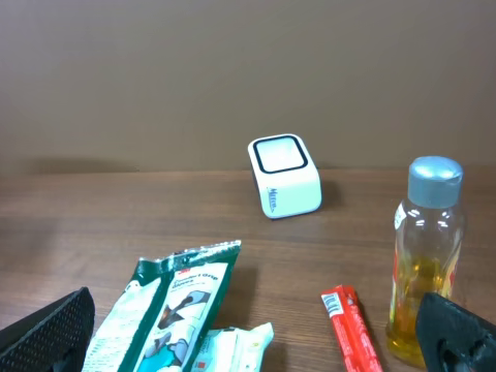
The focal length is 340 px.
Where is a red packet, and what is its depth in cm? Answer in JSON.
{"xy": [339, 298], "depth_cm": 32.2}
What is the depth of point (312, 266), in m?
0.387
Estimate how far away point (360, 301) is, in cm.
33.0
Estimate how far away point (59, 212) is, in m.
0.611
